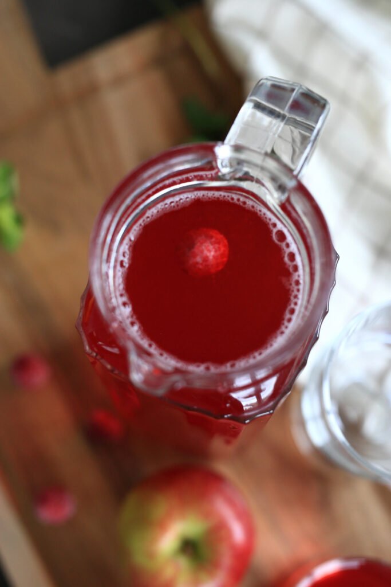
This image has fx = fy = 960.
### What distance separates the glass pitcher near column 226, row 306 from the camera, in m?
~0.402 m

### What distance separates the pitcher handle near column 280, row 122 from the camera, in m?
~0.390 m

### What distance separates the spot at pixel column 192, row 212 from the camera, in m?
~0.412 m

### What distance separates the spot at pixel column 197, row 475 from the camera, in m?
~0.512 m

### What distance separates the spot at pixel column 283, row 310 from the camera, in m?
~0.396 m

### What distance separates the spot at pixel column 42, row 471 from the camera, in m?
~0.527 m

